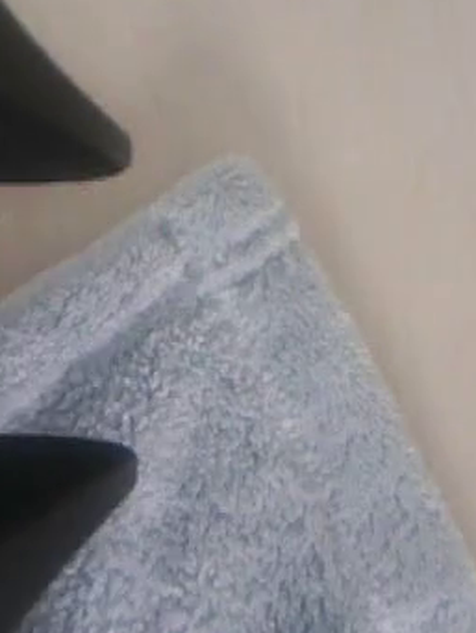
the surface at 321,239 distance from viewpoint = 19 cm
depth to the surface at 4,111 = 8 cm
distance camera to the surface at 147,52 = 18 cm
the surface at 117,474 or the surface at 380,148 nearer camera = the surface at 117,474
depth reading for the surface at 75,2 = 18 cm
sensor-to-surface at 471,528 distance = 20 cm
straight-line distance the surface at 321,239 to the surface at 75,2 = 7 cm
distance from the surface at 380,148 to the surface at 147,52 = 5 cm
